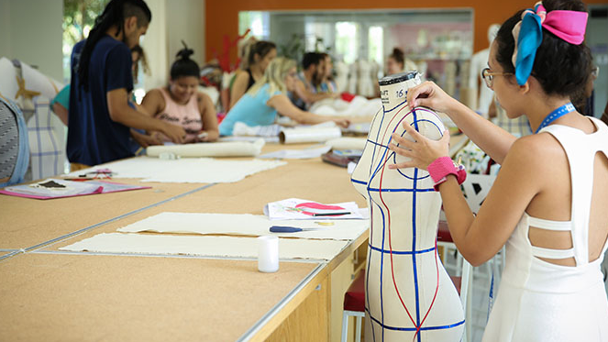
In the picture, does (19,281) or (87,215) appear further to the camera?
(87,215)

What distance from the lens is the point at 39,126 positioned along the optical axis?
15.9ft

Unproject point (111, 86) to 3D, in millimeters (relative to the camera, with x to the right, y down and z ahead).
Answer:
(-1043, -457, 3704)

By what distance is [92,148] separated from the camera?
395 centimetres

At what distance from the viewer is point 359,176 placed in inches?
72.7

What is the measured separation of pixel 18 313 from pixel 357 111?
5.65 metres

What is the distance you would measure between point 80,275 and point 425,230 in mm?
853

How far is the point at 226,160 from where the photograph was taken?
3.93m

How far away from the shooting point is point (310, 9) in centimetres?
1143

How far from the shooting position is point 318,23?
1153 centimetres

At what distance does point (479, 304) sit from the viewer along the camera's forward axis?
4146mm

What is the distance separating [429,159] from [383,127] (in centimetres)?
20

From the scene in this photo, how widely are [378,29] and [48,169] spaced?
24.9 feet

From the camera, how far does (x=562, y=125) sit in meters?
1.43

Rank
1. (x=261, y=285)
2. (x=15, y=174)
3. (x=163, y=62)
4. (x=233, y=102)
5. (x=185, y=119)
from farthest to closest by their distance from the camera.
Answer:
(x=163, y=62) > (x=233, y=102) > (x=185, y=119) > (x=15, y=174) > (x=261, y=285)

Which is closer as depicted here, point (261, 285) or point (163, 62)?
point (261, 285)

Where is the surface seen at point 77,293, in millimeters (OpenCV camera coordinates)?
(-490, 266, 1482)

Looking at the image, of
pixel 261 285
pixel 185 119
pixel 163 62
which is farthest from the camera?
pixel 163 62

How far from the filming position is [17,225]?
2210mm

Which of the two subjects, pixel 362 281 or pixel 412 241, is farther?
pixel 362 281

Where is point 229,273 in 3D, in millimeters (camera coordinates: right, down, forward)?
(-179, 247, 1636)

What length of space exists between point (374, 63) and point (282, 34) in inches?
71.3

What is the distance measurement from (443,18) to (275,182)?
864 cm
